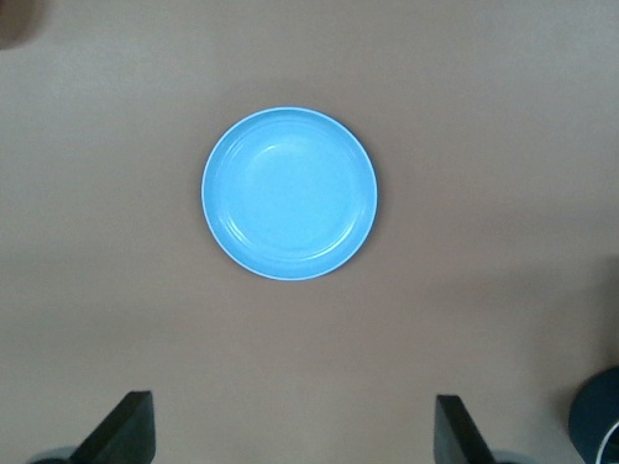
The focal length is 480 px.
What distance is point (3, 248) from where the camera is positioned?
59.9 centimetres

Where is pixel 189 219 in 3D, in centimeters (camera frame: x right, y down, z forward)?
(-14.2, -1.5, 57.6)

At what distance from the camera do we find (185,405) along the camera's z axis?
633 mm

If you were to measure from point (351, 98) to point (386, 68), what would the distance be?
4.9 cm

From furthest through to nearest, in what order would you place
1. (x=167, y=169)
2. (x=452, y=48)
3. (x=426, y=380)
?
(x=426, y=380) > (x=167, y=169) > (x=452, y=48)

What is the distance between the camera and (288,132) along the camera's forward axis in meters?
0.54

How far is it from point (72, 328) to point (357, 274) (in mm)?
369

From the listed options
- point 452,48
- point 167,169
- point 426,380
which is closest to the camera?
point 452,48

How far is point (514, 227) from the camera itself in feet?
1.82

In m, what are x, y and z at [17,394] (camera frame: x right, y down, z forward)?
(-0.386, 0.215, 0.645)

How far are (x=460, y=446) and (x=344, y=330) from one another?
19.04 inches

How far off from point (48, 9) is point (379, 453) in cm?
66.8

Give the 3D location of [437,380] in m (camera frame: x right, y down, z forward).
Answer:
(0.165, 0.191, 0.604)

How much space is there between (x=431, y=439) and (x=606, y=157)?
0.41 meters

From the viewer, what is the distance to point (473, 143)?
0.54 metres

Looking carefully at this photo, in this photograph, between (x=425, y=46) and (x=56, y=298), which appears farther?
(x=56, y=298)

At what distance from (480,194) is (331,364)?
10.98 inches

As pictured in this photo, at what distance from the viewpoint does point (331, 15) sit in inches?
20.24

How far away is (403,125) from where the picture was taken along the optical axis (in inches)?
21.09

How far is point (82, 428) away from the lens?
2.137 ft

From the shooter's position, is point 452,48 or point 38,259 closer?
point 452,48

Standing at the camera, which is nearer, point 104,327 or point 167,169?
point 167,169

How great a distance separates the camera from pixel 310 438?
2.078 ft
